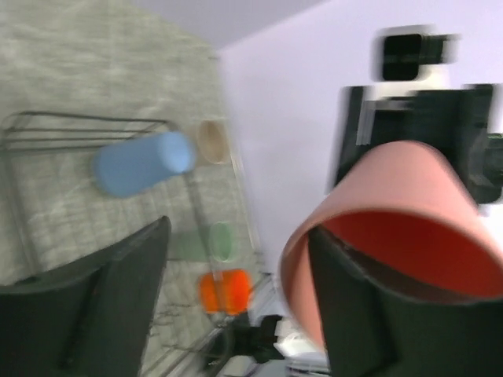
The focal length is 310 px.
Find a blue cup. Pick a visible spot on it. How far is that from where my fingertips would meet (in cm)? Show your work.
Where the fingertips would meet: pixel (238, 227), depth ≈ 14.9 cm
Blue cup: pixel (128, 166), depth ≈ 43.2 cm
Ahead = object depth - fingertip depth = 43.2 - 14.9 = 28.3 cm
Right of the fingertips ≈ -16.6 cm
Down from the fingertips ≈ -5.1 cm
Total distance = √(ahead² + right² + down²) = √(28.3² + (-16.6)² + (-5.1)²) = 33.2 cm
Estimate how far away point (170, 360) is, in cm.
55.3
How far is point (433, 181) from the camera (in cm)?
12.3
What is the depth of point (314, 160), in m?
0.865
